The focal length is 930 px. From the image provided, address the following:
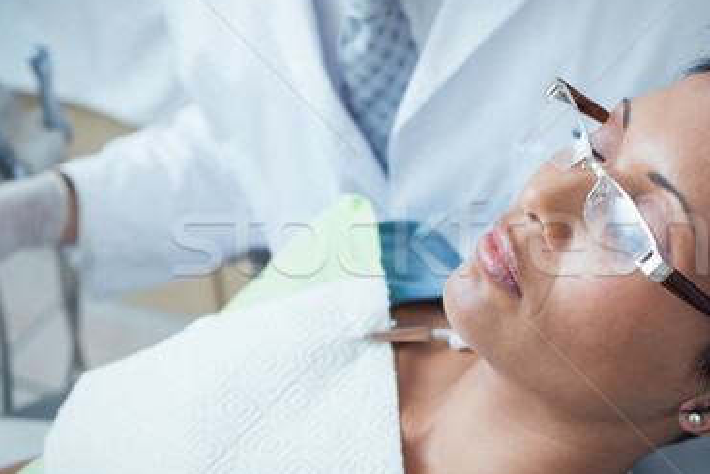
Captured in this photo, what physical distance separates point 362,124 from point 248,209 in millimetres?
265

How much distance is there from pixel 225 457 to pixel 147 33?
127 cm

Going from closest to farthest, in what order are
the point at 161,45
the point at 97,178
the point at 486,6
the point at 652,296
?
the point at 652,296 < the point at 486,6 < the point at 97,178 < the point at 161,45

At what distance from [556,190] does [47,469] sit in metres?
0.55

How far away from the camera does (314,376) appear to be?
0.93 meters

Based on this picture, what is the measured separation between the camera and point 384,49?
3.56 feet

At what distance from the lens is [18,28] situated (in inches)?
81.9

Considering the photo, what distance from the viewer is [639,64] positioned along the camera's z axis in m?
1.05

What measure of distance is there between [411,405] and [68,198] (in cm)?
57

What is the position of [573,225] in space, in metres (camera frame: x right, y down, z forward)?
(0.17, -0.01, 0.72)

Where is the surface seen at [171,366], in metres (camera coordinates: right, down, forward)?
(-0.18, 0.13, 0.94)

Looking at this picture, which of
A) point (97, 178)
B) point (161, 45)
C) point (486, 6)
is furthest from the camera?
point (161, 45)

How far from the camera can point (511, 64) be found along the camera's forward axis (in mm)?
1077

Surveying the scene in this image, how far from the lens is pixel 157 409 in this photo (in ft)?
3.00

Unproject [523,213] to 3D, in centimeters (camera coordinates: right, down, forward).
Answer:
(14, -2, 75)

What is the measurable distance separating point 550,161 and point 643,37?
34 centimetres

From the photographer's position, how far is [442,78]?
105cm

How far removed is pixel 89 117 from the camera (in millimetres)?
2148

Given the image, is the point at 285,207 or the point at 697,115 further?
the point at 285,207

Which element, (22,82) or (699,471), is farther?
(22,82)

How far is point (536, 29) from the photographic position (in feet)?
3.49

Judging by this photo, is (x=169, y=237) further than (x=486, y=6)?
Yes

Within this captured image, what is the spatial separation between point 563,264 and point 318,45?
1.71ft
